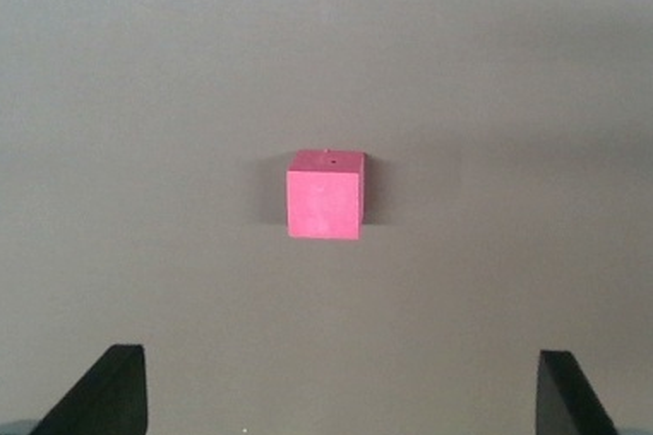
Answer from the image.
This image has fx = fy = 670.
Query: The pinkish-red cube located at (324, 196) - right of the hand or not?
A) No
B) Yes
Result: A
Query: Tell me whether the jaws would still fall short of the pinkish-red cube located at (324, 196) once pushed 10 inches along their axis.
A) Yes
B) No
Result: A
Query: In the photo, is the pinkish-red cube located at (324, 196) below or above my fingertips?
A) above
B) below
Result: A
